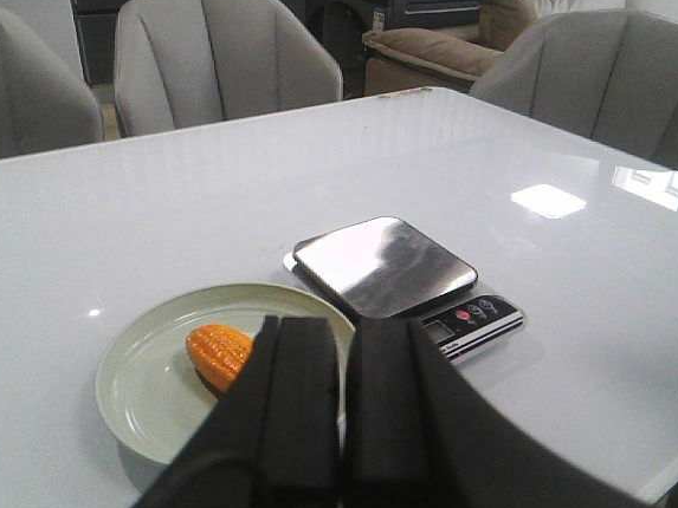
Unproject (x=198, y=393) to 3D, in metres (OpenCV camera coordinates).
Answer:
(-0.105, 0.104, 0.441)

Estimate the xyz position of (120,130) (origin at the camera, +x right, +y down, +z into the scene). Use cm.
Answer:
(-41.1, -23.3, 109.0)

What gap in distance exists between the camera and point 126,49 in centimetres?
109.6

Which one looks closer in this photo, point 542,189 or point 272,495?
point 272,495

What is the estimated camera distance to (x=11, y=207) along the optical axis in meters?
0.69

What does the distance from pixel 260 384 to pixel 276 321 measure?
24 millimetres

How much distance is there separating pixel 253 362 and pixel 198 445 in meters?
0.02

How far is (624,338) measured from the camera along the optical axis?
0.53 m

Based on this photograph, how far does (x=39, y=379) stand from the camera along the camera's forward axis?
0.46 m

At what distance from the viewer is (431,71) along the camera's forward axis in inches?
73.89

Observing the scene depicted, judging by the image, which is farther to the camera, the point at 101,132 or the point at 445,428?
the point at 101,132

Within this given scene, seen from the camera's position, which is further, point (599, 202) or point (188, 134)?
point (188, 134)

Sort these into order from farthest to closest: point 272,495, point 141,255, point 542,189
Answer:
point 542,189, point 141,255, point 272,495

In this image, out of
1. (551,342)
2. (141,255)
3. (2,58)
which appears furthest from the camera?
(2,58)

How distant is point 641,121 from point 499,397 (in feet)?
2.77

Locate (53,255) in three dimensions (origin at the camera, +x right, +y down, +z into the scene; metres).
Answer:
(-0.295, 0.001, 0.609)

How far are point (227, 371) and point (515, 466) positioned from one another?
0.37 m

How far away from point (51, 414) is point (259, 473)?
0.42 meters

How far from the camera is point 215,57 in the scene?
4.066 feet

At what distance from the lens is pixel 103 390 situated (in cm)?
41.6

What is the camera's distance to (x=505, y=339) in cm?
52.1

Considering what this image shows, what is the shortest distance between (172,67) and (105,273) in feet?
2.35

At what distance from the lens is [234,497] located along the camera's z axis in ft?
0.21
